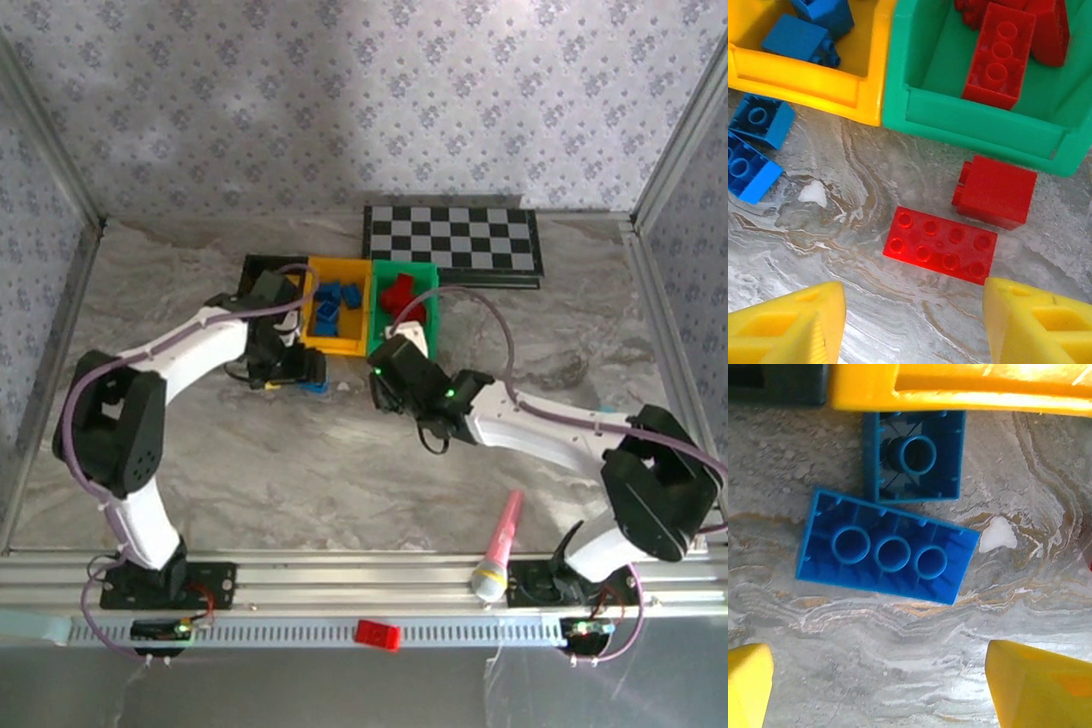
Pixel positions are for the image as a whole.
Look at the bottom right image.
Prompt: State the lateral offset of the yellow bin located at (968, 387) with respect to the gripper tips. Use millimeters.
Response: For the yellow bin located at (968, 387): 25 millimeters right.

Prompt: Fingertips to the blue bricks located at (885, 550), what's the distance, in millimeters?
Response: 39 millimeters.

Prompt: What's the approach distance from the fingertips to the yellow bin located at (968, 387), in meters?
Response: That'd be 0.027 meters.

